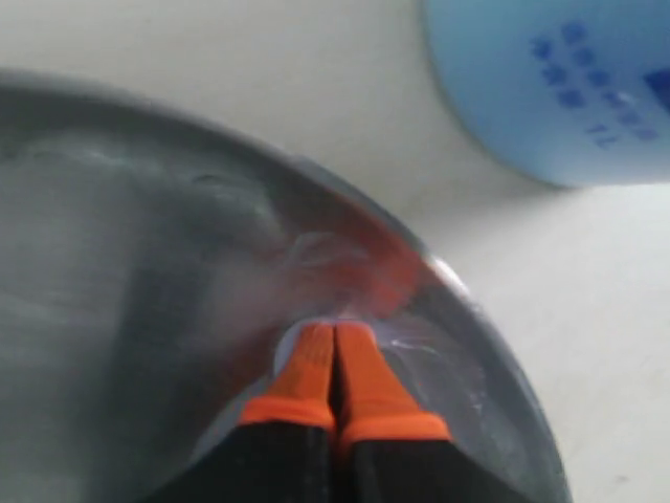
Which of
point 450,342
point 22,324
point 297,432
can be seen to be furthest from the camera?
point 450,342

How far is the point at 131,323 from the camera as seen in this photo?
0.11 meters

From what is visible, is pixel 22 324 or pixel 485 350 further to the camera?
pixel 485 350

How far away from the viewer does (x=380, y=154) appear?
129 millimetres

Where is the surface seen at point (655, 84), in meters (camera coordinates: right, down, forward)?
(0.050, -0.022, 0.080)

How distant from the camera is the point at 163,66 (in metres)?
0.12

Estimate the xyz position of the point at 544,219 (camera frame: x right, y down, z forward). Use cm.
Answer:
(5.8, -0.2, 14.2)

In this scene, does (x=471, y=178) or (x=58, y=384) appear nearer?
(x=58, y=384)

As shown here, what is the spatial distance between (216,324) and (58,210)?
0.135 ft

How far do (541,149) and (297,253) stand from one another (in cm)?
6.0

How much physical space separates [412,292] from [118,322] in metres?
0.07

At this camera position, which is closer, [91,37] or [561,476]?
[91,37]

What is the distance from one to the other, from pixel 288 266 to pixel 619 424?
0.11 meters

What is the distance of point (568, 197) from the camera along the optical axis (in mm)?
143

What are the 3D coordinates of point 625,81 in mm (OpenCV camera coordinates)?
(47, -24, 84)

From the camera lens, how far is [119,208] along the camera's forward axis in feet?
0.36

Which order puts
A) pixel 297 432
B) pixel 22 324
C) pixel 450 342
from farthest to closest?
pixel 450 342 → pixel 22 324 → pixel 297 432

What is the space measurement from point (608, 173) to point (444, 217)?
0.04 m

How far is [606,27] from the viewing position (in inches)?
3.17

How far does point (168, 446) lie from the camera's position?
0.390ft

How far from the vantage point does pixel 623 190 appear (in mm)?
148

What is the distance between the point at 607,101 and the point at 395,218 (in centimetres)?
5.3

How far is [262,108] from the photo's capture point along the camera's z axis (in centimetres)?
12.2
